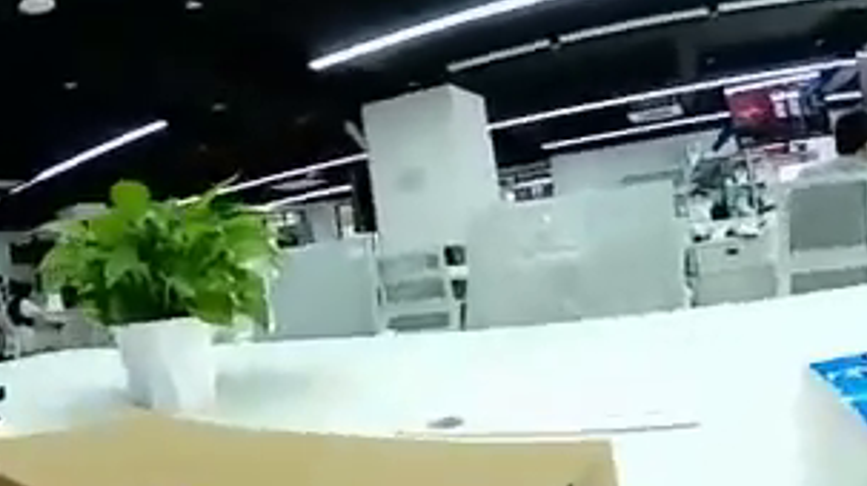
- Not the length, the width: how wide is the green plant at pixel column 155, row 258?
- 169 mm
